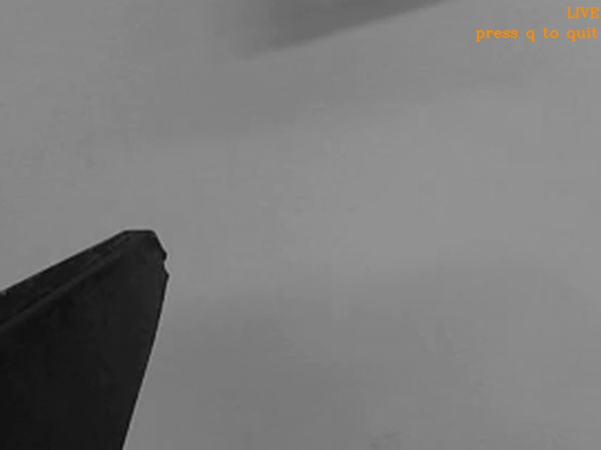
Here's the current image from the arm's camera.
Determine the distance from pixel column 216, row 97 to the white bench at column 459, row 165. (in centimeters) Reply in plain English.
Measured in 3D, the distance from pixel column 216, row 97 to the white bench at column 459, row 165 is 10.4 cm.
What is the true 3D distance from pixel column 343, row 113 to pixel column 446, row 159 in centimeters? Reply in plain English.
Pixel column 446, row 159 lies at a distance from pixel column 343, row 113 of about 4.5 cm.
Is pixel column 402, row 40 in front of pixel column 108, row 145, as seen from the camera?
yes
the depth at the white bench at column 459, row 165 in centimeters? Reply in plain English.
The camera sees the white bench at column 459, row 165 at a depth of 32.4 cm.
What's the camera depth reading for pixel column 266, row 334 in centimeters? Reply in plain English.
Measured from the camera, pixel column 266, row 334 is 35.9 cm away.
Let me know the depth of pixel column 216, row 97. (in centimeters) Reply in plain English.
From the viewpoint of this photo, pixel column 216, row 97 is 35.6 cm away.
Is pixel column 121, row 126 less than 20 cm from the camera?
no
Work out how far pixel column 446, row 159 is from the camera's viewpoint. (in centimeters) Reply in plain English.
The camera is separated from pixel column 446, row 159 by 32.5 cm.
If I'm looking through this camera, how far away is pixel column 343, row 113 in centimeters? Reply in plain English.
In camera coordinates, pixel column 343, row 113 has a depth of 33.8 cm.
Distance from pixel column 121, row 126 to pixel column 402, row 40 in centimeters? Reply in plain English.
The distance of pixel column 402, row 40 from pixel column 121, row 126 is about 12.5 cm.
